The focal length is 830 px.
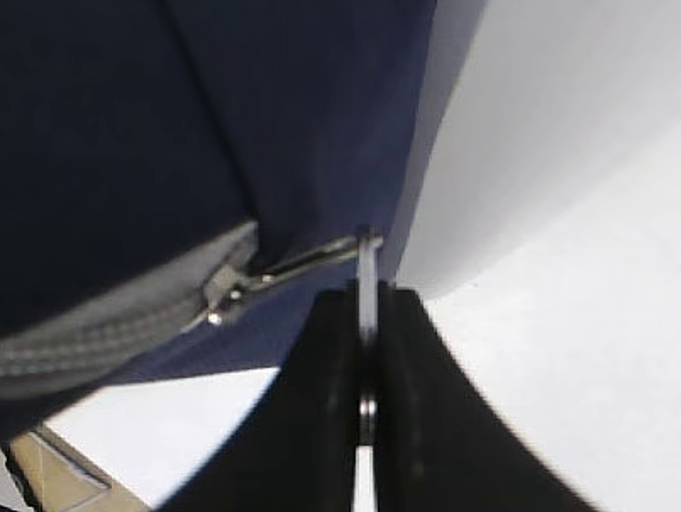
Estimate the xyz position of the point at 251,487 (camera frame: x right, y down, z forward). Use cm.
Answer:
(-0.8, 2.0, 7.4)

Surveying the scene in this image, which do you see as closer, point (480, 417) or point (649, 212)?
point (480, 417)

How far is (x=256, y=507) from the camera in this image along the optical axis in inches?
2.78

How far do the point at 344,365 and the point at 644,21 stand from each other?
0.370ft

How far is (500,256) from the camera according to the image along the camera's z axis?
21.0cm

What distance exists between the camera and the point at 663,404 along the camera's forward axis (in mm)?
196

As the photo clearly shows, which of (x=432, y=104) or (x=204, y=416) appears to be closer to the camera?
(x=432, y=104)

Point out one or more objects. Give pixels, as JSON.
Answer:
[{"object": "zipper slider", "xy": [236, 289]}]

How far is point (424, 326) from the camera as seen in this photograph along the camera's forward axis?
10.4 centimetres

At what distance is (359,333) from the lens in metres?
0.10

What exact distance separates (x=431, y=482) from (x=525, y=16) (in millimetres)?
135

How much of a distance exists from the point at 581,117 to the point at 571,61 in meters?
0.01

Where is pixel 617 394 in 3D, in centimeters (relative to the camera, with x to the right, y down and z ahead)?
(6.6, 3.3, 20.2)

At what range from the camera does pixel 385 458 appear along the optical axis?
3.70 inches

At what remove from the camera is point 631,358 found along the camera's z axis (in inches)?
7.74

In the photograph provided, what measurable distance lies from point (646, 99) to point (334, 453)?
124 millimetres

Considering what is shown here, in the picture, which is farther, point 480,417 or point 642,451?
point 642,451

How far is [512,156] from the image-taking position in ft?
0.65
